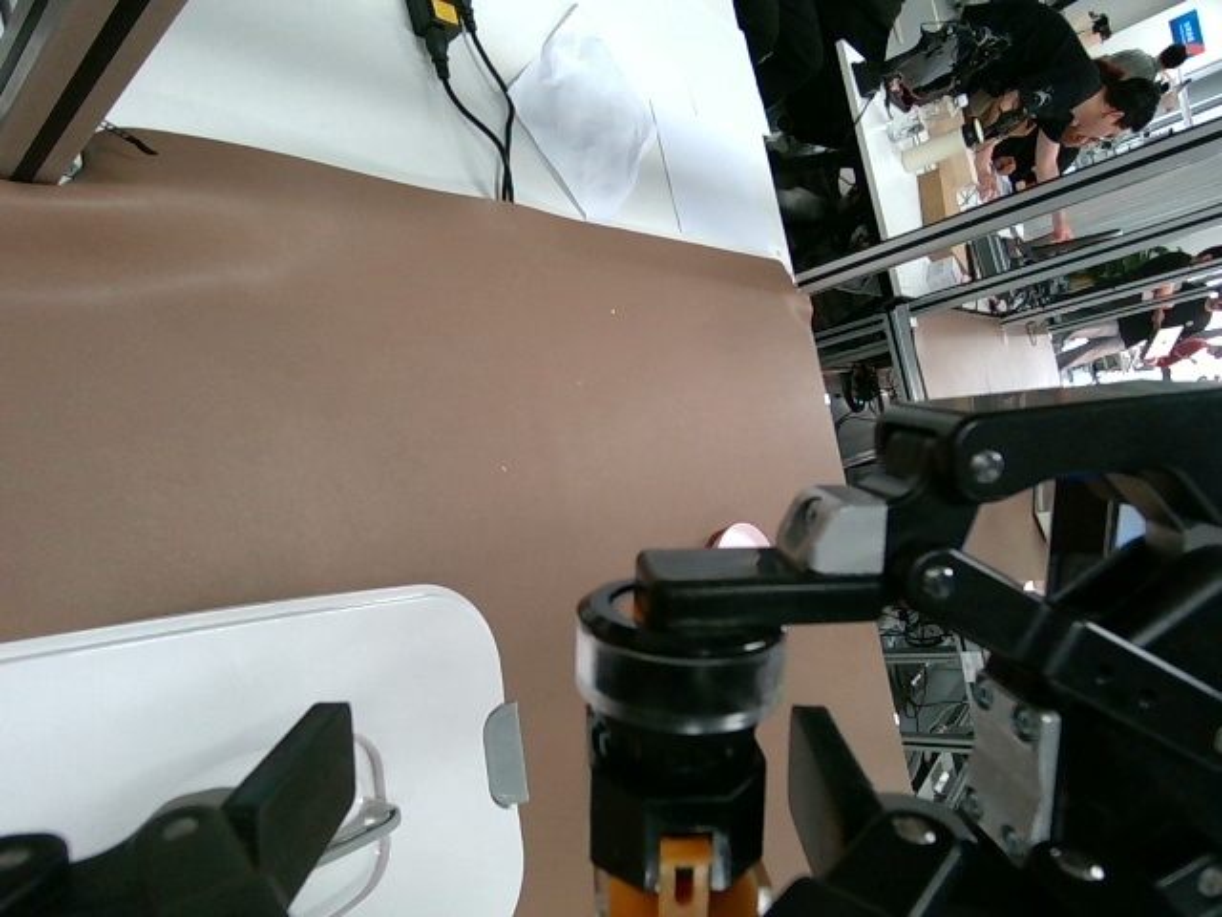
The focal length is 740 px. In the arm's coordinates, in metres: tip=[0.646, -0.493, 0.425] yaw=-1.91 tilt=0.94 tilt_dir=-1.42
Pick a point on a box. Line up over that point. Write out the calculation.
Box: at (251, 698)
Spot straight below the gripper: (137, 729)
Offset right in the image ~ 0.049 m
Offset up in the image ~ 0.013 m
Image right, in the arm's axes = (cos(yaw), sin(yaw)) = (cos(-1.91), sin(-1.91)) = (-0.333, -0.943)
Image up, in the arm's axes = (-sin(yaw), cos(yaw)) = (0.943, -0.333)
Move = offset right * image right + offset up * image up = 0.049 * (-0.333, -0.943) + 0.013 * (0.943, -0.333) = (-0.004, -0.051) m
New position = tip + move = (0.646, -0.493) + (-0.004, -0.051) = (0.642, -0.544) m
Distance to move = sqrt((-0.004)**2 + (-0.051)**2) = 0.051 m
Lined up before the move (within 0.02 m)? 0.051 >= 0.02, so no
